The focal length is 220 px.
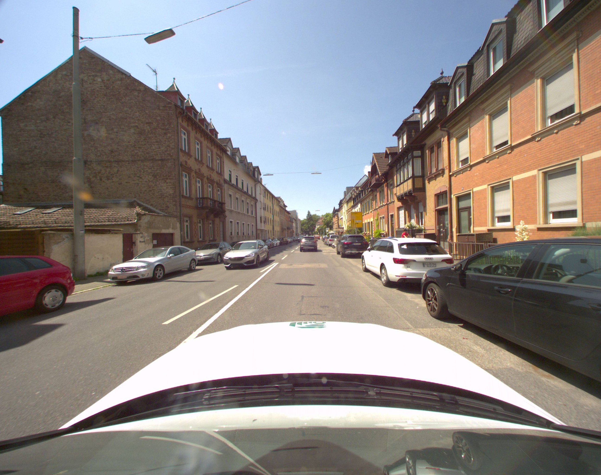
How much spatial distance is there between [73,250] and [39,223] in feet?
29.5

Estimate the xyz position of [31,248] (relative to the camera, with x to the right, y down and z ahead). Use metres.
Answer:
(-10.94, 0.50, 9.00)

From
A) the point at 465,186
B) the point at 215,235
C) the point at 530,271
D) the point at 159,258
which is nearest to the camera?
the point at 530,271

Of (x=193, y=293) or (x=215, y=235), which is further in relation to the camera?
(x=215, y=235)

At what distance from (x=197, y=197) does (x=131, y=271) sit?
13.5m

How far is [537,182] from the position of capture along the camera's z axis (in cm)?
810

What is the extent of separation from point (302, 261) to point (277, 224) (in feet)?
162

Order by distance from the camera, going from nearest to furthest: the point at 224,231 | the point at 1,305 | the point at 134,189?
1. the point at 1,305
2. the point at 134,189
3. the point at 224,231

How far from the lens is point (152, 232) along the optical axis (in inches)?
577

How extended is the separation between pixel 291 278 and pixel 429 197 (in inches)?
505

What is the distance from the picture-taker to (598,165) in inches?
250

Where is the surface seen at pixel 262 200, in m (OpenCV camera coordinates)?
(-8.10, -6.77, 43.04)

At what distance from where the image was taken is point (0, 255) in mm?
9066

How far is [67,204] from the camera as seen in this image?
688 inches

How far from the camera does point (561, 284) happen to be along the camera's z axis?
224 cm

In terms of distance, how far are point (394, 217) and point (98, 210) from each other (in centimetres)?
2532

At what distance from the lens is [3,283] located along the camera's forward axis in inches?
178

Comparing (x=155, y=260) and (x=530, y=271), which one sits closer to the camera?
(x=530, y=271)

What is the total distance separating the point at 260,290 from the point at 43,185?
2255 centimetres

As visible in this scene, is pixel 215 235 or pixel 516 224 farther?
pixel 215 235

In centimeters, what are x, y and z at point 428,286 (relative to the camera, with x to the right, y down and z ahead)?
(242, 96, 439)

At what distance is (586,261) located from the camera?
240 cm

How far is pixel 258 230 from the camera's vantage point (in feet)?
136
